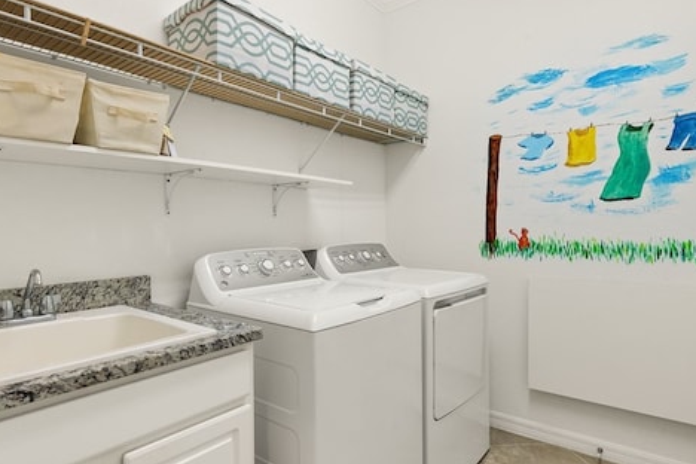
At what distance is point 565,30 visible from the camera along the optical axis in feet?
8.33

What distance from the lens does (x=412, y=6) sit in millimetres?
3049

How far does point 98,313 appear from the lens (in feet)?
4.50

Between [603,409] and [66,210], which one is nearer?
[66,210]

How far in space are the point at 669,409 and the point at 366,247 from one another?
164 cm

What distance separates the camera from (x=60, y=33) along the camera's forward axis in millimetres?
1178

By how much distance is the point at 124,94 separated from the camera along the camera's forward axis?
125 centimetres

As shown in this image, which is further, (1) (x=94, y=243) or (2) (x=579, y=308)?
(2) (x=579, y=308)

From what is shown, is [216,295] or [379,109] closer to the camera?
[216,295]

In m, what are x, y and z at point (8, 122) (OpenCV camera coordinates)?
(-0.85, -0.27, 1.00)

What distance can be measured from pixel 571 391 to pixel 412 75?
2.16m

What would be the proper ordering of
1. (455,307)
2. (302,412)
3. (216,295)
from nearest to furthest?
(302,412), (216,295), (455,307)

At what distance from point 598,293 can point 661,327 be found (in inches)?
11.2

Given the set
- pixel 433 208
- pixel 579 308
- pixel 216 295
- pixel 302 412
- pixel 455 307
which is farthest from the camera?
pixel 433 208

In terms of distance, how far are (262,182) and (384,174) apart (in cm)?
124

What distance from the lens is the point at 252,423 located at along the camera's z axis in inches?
48.5

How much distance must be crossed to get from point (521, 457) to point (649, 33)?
88.3 inches

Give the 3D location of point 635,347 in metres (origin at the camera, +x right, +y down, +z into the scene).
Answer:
(1.40, 0.57, 2.31)

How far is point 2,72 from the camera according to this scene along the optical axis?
3.22ft

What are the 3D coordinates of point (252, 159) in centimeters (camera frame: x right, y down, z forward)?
(-48, -36, 211)

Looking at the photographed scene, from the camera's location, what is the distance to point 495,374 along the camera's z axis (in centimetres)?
275

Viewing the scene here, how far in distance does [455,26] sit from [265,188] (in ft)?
5.56

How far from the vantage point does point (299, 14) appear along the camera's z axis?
2.41m
